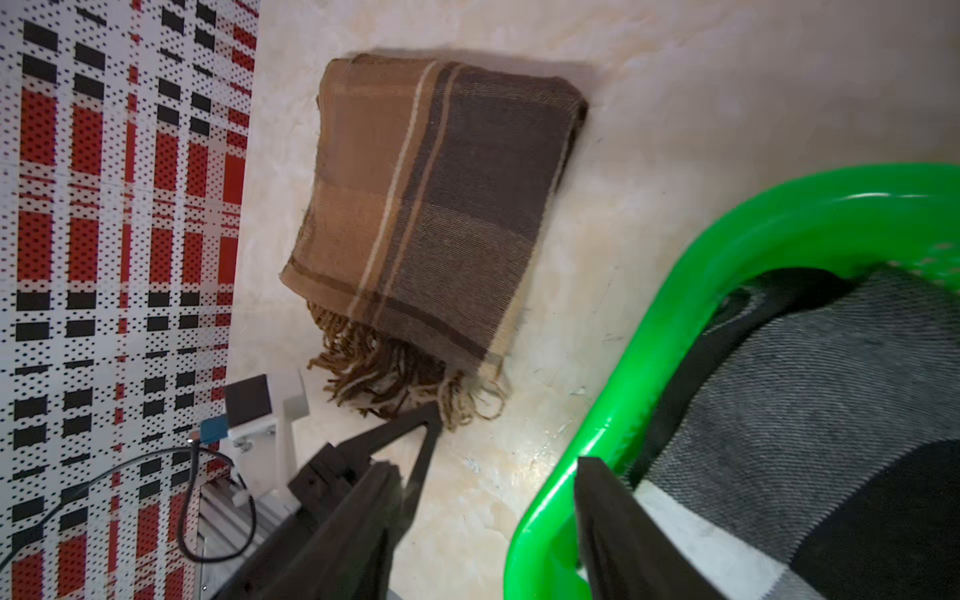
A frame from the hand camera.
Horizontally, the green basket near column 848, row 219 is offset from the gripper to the right.
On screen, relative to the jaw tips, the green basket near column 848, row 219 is higher.
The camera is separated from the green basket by 12 cm.
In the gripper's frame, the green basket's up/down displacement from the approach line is 6 cm up.
